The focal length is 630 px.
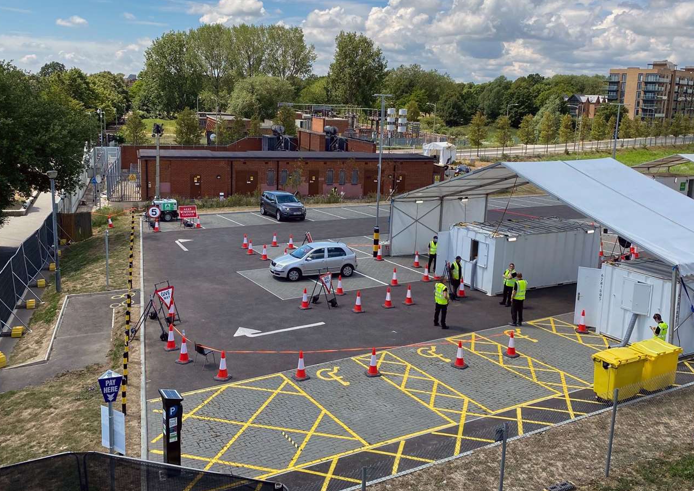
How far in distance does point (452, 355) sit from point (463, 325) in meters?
2.67

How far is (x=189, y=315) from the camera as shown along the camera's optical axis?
19835mm

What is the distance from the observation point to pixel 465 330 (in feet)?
63.0

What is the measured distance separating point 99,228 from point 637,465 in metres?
30.9

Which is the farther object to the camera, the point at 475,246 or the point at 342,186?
the point at 342,186

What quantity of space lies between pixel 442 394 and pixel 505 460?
333 cm

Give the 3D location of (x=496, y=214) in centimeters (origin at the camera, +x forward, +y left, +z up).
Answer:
(4179, -987, 208)

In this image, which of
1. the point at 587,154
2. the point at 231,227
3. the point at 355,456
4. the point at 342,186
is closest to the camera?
the point at 355,456

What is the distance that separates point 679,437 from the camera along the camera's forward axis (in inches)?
503

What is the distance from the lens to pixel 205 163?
144 feet

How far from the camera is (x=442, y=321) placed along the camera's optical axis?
19192 mm

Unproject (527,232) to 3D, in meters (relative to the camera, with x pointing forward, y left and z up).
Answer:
(23.35, -6.68, 0.50)

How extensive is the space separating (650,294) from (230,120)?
68050 millimetres

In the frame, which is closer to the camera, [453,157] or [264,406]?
[264,406]

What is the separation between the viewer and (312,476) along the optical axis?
11051 millimetres

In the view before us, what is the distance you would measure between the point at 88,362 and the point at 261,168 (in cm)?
3051

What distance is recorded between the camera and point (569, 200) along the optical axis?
63.5 feet

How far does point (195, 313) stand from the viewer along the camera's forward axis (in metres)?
20.1

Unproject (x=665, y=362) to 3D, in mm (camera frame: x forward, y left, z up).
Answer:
(14857, -7492, -2740)

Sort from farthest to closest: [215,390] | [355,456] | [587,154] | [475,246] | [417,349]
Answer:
[587,154] > [475,246] > [417,349] > [215,390] > [355,456]

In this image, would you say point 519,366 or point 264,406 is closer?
point 264,406

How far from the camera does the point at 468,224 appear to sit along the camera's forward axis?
79.5ft

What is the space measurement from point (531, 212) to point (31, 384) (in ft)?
119
